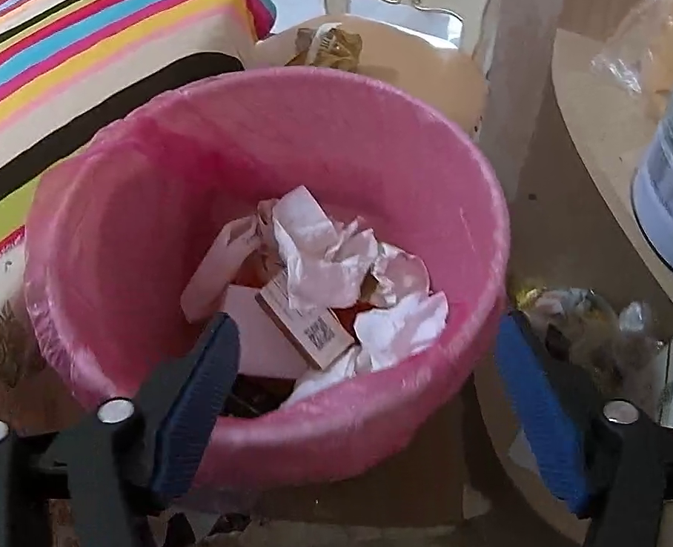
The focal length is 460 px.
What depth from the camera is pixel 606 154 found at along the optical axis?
0.670 feet

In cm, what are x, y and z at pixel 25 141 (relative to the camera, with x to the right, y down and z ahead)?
(-25.1, -9.3, 29.3)

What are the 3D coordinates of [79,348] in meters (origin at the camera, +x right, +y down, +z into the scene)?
(-0.109, 0.035, 0.171)

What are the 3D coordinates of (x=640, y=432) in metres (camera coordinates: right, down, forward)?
(0.052, 0.030, 0.064)

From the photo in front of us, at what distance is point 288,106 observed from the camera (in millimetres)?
294

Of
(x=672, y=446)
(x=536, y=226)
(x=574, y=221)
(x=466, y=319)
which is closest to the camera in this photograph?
(x=672, y=446)

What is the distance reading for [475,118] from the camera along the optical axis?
2.540ft

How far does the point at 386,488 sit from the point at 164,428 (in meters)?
0.333

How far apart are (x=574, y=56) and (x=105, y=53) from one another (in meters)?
0.410

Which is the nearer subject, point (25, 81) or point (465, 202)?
point (465, 202)

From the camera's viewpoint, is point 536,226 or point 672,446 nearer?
point 672,446

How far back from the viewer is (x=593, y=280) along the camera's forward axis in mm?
456

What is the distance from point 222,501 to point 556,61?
0.346 meters

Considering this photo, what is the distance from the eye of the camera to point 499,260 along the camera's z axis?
18.9 cm

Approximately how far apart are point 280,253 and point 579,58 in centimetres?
25.0

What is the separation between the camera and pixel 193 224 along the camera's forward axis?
0.326 metres

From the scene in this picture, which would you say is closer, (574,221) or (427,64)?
(574,221)

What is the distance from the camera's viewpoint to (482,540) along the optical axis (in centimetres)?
70.4

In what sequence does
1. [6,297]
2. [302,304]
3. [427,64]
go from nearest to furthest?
[6,297]
[302,304]
[427,64]

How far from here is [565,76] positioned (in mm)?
250

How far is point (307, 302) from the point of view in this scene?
11.44 inches

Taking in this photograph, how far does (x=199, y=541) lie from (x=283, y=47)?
71.6 cm

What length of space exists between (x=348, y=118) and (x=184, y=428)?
25.2 centimetres
